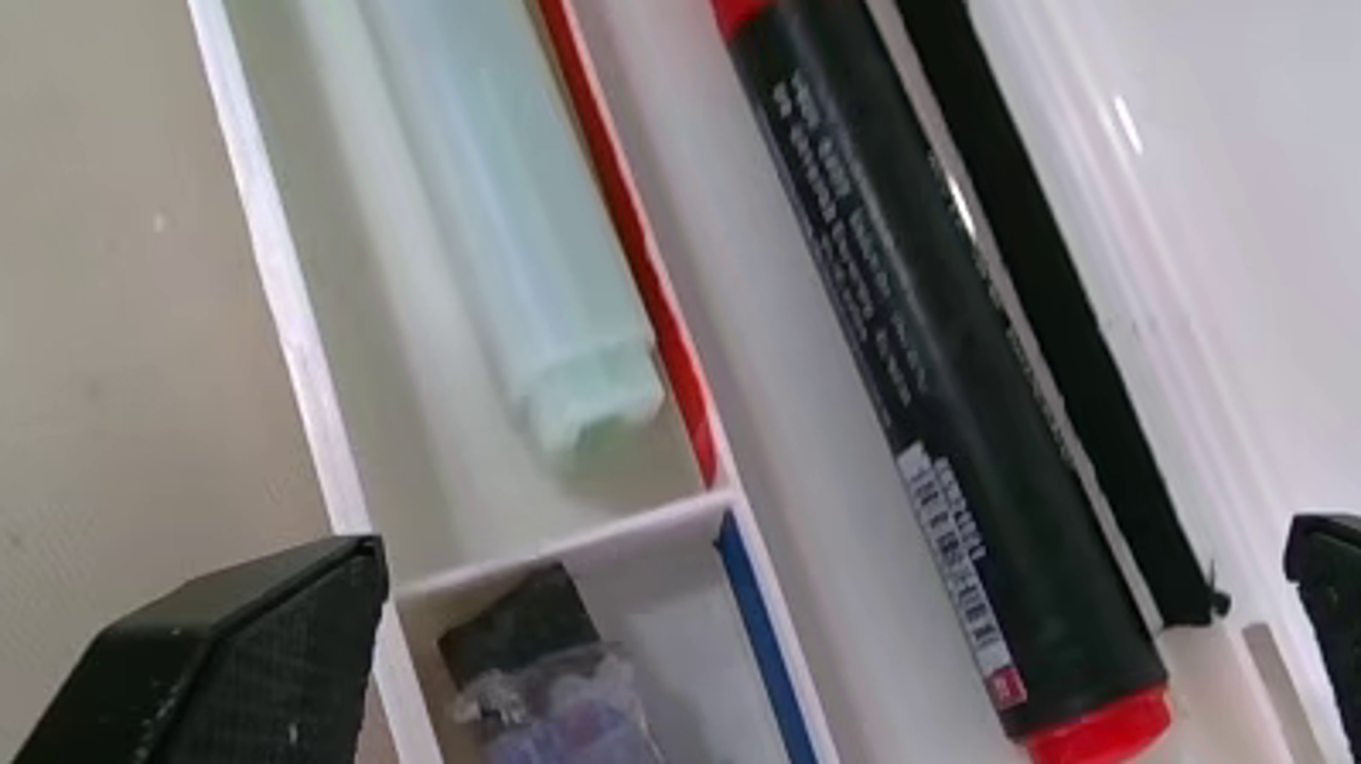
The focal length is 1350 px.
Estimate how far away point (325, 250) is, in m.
0.148
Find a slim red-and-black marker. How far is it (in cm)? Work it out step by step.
Location: (1069, 656)
Edge pixels: (837, 311), (974, 250)
Apparent size = sqrt((974 - 837)**2 + (311 - 250)**2) = 150 px
Actual size ~ 1.6 cm
Distance = focal length * actual size / apparent size = 1350 * 1.6 / 150 = 14.4 cm
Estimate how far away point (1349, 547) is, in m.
0.094
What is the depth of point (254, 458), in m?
0.142
